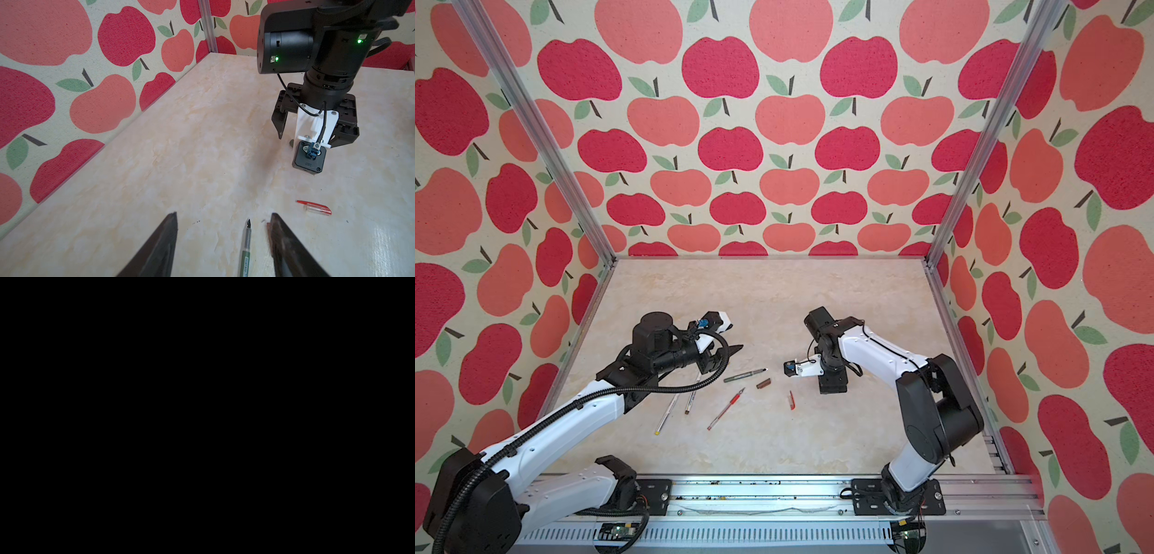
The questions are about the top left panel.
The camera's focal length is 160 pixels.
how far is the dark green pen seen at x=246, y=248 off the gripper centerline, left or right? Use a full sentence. The left-right offset of the dark green pen seen at x=246, y=248 with respect to the end effector is 4.0 cm right.
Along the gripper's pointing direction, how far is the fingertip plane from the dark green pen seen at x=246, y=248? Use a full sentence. Projected onto the approach axis, the distance from the fingertips to the dark green pen seen at x=246, y=248 comes to 9.2 cm.
